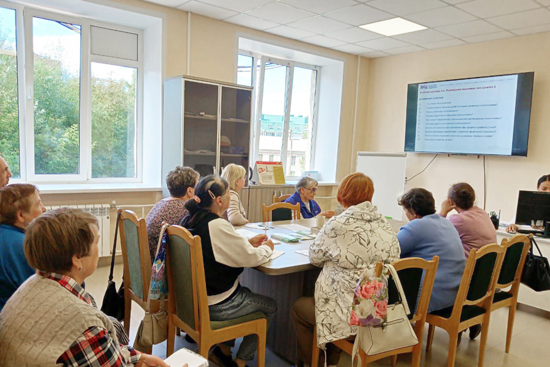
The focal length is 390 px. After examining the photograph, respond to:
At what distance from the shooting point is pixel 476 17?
4117 millimetres

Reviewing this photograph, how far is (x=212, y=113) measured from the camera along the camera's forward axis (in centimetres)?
434

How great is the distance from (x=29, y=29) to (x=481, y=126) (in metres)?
5.16

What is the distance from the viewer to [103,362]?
1.14 m

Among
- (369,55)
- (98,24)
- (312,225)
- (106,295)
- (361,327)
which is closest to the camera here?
(361,327)

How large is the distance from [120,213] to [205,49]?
2720mm

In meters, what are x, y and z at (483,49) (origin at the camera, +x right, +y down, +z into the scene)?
(2.64, -1.69, 4.98)

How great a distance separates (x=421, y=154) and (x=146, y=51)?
3.89 m

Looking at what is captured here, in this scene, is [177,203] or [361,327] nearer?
[361,327]

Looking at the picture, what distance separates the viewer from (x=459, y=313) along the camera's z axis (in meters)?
2.30

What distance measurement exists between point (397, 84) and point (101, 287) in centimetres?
479

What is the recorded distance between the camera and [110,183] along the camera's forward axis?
14.8 feet

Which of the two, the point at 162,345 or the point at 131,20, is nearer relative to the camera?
the point at 162,345

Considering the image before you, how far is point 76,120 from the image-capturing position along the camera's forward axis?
14.0 feet

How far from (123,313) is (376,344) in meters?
1.55

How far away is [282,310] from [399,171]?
11.8ft

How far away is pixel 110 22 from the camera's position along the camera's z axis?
429cm

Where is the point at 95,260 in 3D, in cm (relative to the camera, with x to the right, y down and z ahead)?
(-58, 25, 127)

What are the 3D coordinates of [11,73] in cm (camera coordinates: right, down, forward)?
(-258, -108, 387)

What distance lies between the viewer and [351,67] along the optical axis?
6.11 meters

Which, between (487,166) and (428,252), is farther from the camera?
(487,166)

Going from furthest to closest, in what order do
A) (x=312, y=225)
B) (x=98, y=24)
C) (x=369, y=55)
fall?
1. (x=369, y=55)
2. (x=98, y=24)
3. (x=312, y=225)

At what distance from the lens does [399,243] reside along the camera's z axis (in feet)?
7.65
